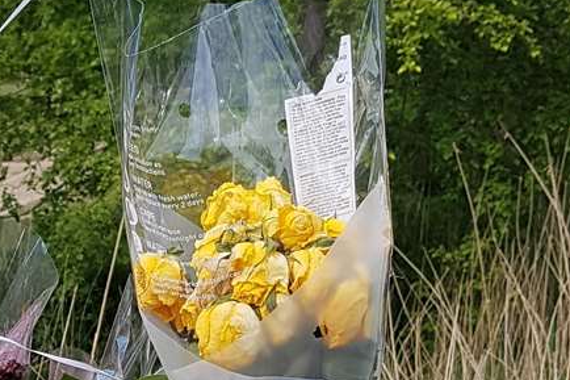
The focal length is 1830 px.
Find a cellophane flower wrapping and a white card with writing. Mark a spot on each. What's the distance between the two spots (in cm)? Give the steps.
Cellophane flower wrapping: pixel (265, 245), depth ≈ 135.6 cm
White card with writing: pixel (326, 141), depth ≈ 138.5 cm
Offset across the image ≈ 9.4 cm
Depth offset = 138.5 - 135.6 = 2.9 cm
Distance = √(offset across the image² + depth offset²) = √(9.4² + 2.9²) = 9.8 cm
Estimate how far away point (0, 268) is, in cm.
165.0
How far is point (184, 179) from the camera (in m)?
1.442
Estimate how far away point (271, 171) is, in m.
1.433
